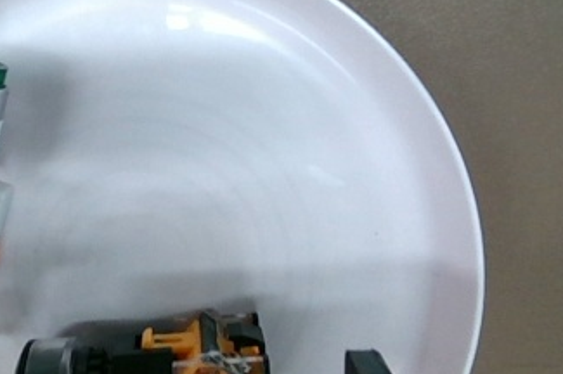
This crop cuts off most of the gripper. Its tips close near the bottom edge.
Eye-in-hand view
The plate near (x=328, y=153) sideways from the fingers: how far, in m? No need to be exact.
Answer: right: 0.05
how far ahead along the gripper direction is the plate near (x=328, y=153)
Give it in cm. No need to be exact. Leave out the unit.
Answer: 3
